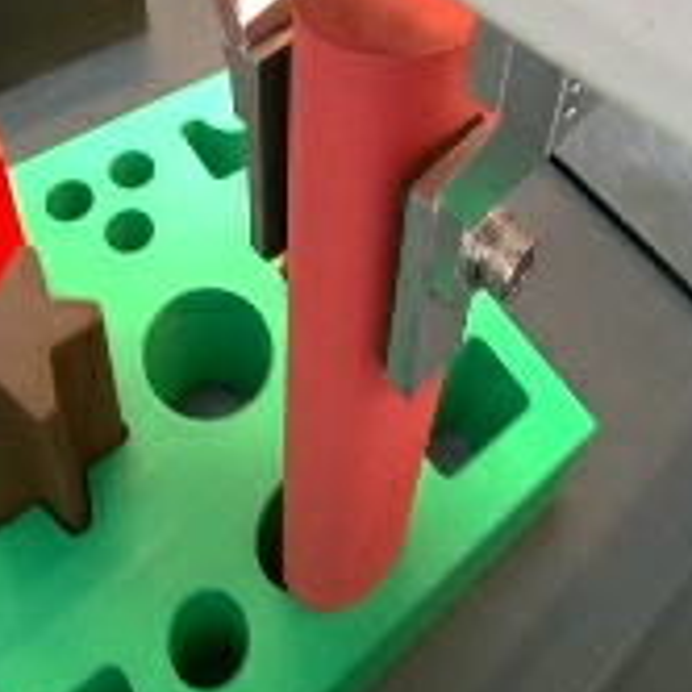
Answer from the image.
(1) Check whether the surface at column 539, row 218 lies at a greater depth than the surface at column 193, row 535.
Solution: Yes.
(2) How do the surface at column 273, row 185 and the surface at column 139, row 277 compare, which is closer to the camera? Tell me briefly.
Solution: The surface at column 273, row 185 is nearer.
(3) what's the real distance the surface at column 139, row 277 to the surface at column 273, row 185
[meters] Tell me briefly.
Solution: The distance is about 0.138 m.
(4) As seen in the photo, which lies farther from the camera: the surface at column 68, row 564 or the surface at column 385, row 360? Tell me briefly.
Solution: The surface at column 68, row 564, I'd say.
